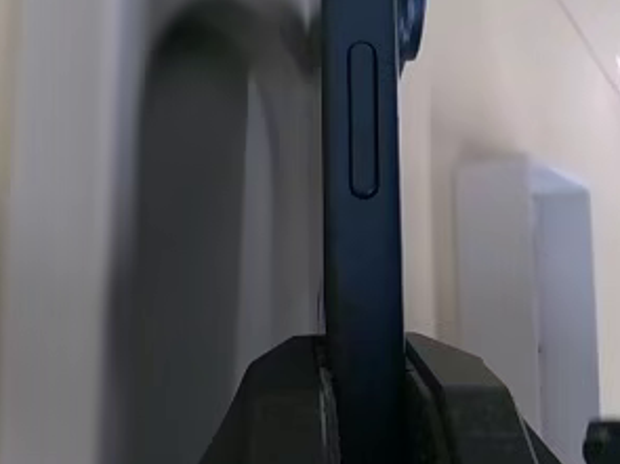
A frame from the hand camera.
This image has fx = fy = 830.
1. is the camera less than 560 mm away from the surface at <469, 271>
Yes
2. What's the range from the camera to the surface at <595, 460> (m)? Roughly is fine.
0.17 m
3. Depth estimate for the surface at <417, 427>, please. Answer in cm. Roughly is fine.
8 cm
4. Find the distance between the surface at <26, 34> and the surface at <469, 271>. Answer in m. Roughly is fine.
0.20 m
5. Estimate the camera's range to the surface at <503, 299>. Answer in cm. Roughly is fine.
29 cm
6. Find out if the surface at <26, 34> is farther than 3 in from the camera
Yes
